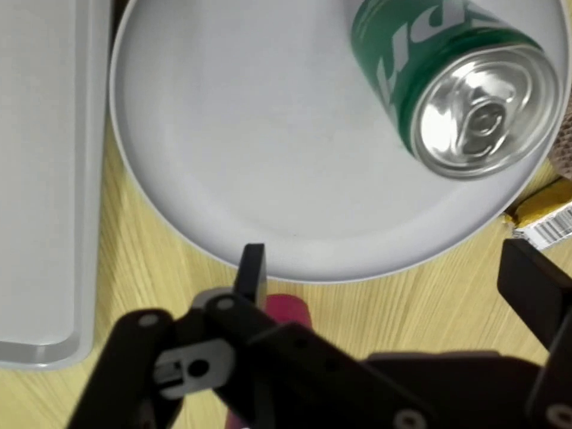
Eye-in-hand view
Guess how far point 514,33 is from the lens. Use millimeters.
139
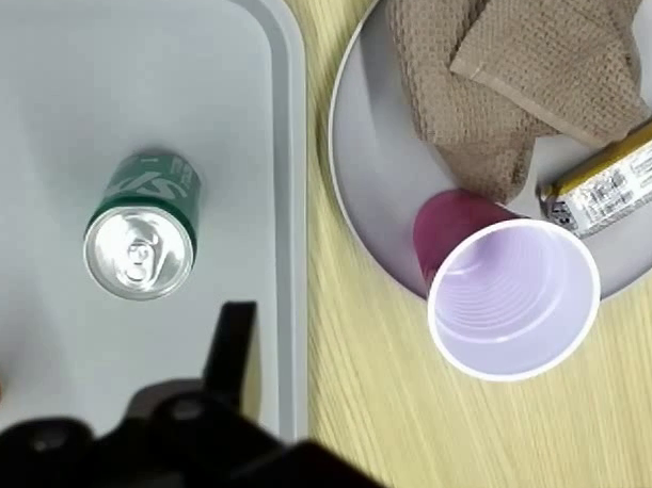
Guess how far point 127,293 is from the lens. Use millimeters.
398
